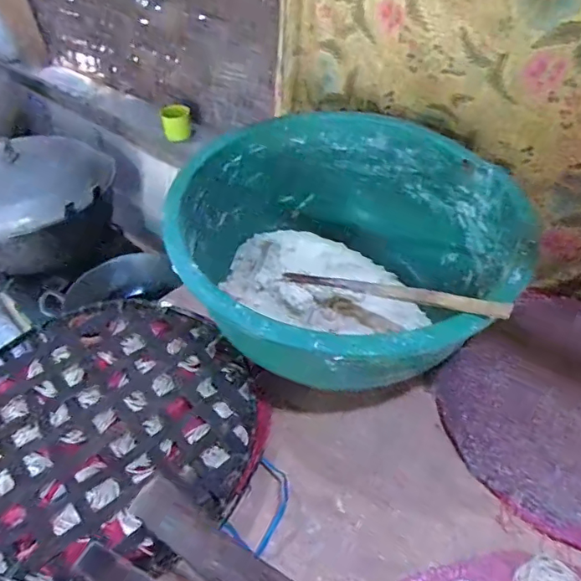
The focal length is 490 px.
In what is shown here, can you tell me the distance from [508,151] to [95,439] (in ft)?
2.276

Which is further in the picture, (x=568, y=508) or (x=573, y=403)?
(x=573, y=403)

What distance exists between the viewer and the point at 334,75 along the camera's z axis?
84.4 centimetres

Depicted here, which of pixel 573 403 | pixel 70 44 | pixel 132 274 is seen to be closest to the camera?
pixel 573 403

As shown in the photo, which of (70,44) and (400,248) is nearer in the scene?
(400,248)

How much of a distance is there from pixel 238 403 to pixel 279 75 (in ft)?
2.067

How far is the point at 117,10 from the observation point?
1.387m

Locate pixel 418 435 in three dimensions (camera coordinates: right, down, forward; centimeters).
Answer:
(15.9, 18.1, 61.1)

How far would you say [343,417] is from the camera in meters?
0.630

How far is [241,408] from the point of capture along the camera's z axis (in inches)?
23.98

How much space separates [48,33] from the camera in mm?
1724

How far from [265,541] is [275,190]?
0.521 metres

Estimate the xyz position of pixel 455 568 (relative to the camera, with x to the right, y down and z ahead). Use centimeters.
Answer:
(17.4, 29.3, 51.5)

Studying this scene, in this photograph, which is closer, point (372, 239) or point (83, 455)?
point (83, 455)

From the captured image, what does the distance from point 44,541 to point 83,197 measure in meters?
0.968

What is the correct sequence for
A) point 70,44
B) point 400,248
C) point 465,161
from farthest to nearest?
point 70,44 → point 400,248 → point 465,161

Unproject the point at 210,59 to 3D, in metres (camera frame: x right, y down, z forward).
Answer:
(-0.195, -0.564, 1.195)

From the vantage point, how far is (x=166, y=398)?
2.071ft

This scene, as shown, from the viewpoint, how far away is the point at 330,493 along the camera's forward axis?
573 mm

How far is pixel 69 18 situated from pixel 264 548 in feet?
5.774

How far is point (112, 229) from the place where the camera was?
1477 millimetres

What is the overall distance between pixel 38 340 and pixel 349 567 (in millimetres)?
485

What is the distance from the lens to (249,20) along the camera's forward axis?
3.497ft
